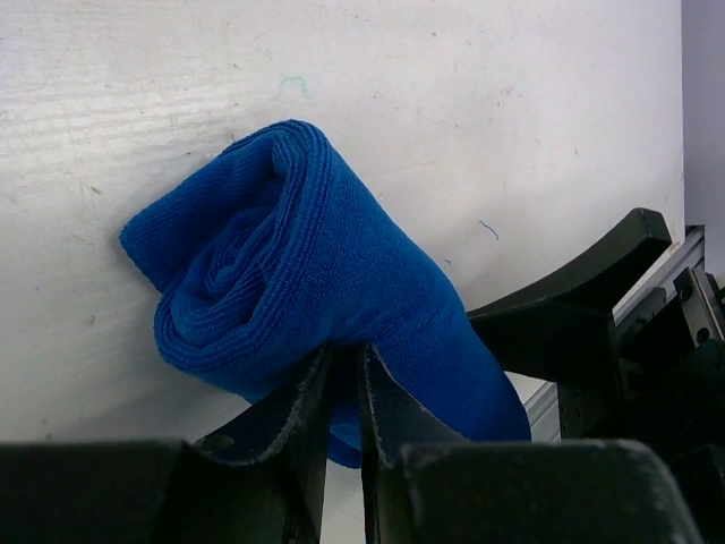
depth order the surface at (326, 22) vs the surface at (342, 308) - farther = surface at (326, 22)
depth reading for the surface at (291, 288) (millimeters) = 117
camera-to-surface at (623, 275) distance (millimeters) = 174
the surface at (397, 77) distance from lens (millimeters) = 215
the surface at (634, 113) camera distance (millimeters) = 429
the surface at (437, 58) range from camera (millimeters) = 234
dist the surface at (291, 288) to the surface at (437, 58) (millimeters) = 176
